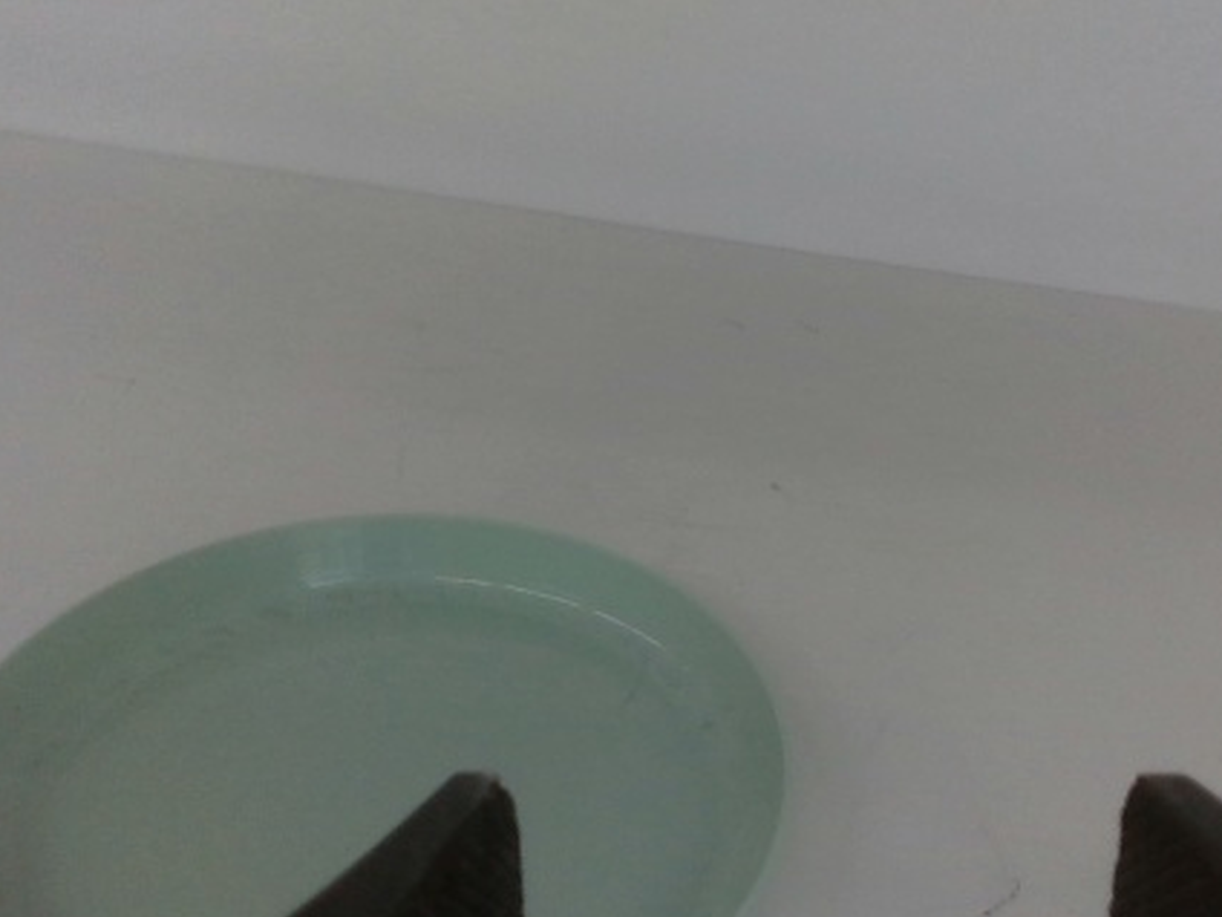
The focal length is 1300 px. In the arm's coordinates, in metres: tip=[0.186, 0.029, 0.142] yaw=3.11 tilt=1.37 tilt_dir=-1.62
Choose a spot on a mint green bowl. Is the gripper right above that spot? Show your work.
Mint green bowl: pixel (344, 774)
Spot straight below the gripper: below the image
Gap right in the image ~ -0.093 m
Gap up in the image ~ 0.149 m
Image right, in the arm's axes = (cos(yaw), sin(yaw)) = (cos(3.11), sin(3.11)) = (-1.000, 0.032)
Image up, in the arm's axes = (-sin(yaw), cos(yaw)) = (-0.032, -1.000)
Move = gap right * image right + gap up * image up = -0.093 * (-1.000, 0.032) + 0.149 * (-0.032, -1.000) = (0.088, -0.152) m
Goal = tip + move = (0.186, 0.029) + (0.088, -0.152) = (0.274, -0.123) m
Length of the move = sqrt(0.088**2 + (-0.152)**2) = 0.176 m
Lined up (within 0.02 m)? 0.176 >= 0.02, so no
